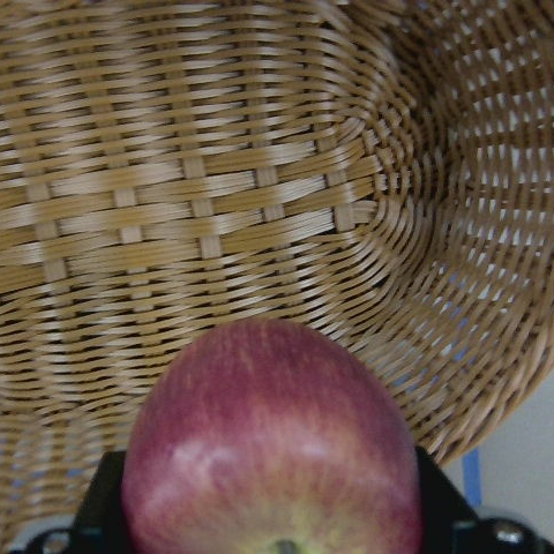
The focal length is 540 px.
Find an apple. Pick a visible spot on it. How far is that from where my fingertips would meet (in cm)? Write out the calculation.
Where the fingertips would meet: pixel (261, 470), depth: about 16.0 cm
Apple: pixel (271, 447), depth: about 10.9 cm
Forward = object depth - fingertip depth = 10.9 - 16.0 = -5.1 cm
Right of the fingertips: about -0.2 cm
Down from the fingertips: about -2.3 cm
Distance = sqrt(forward^2 + right^2 + down^2) = sqrt((-5.1)^2 + (-0.2)^2 + (-2.3)^2) = 5.6 cm
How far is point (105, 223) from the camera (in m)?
0.230
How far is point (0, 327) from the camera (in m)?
0.231
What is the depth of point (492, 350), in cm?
22.6
